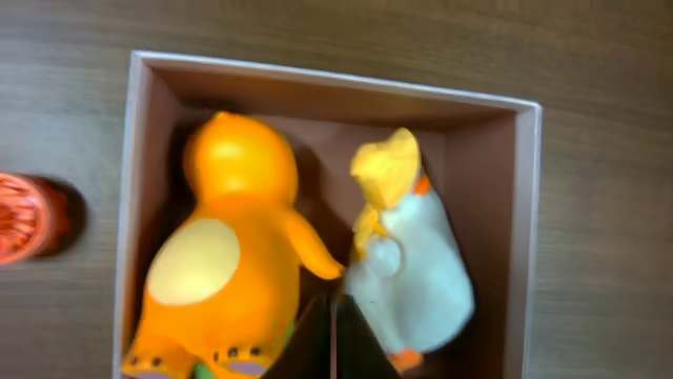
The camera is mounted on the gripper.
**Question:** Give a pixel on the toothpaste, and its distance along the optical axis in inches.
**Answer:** No toothpaste in view, so I can't say.

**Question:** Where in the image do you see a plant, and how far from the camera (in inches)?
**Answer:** I can't spot any plant.

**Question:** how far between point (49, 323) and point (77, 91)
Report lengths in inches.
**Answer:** Estimated: 5.7 inches.

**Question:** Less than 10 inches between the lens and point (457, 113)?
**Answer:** Yes.

